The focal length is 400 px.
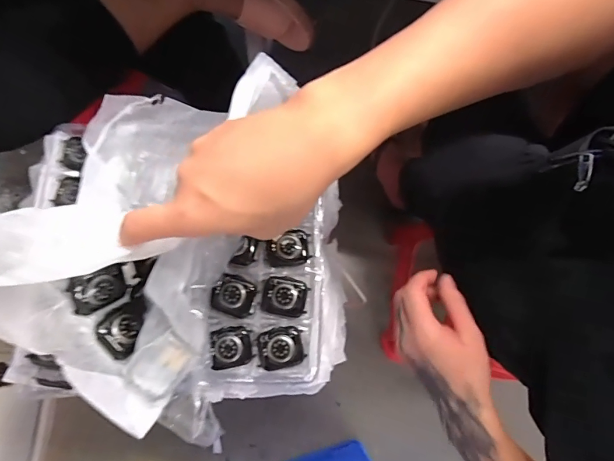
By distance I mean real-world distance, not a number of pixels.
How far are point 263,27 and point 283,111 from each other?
21.45 inches

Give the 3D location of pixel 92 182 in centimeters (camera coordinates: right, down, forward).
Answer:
(-20.4, -4.6, 38.1)

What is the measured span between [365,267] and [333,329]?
541 mm

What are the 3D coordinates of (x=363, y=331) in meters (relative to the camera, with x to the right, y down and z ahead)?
(0.142, 0.254, 1.008)

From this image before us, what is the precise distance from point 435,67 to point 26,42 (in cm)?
55.8

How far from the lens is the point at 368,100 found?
0.720ft

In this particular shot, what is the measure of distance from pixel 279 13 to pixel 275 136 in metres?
0.54

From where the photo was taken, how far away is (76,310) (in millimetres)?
313

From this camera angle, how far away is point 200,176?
0.760 feet

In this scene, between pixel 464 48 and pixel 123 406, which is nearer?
pixel 464 48

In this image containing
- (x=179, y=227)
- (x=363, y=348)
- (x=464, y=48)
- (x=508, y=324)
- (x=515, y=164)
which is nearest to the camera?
(x=464, y=48)

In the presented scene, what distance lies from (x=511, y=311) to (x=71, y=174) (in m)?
0.50

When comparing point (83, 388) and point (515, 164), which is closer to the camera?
point (83, 388)

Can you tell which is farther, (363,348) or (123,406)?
(363,348)

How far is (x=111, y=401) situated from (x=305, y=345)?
17.2cm

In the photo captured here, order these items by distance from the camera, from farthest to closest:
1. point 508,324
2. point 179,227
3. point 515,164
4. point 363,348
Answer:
1. point 363,348
2. point 515,164
3. point 508,324
4. point 179,227

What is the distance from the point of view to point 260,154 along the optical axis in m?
0.22

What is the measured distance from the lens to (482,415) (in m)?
0.35

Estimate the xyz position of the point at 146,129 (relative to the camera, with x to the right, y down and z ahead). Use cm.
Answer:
(-17.3, -10.9, 43.4)

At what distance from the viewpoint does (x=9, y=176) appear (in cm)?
101.7

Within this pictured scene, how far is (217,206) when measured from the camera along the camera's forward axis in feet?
0.75

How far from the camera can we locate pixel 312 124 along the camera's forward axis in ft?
0.71

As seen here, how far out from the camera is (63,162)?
431 mm
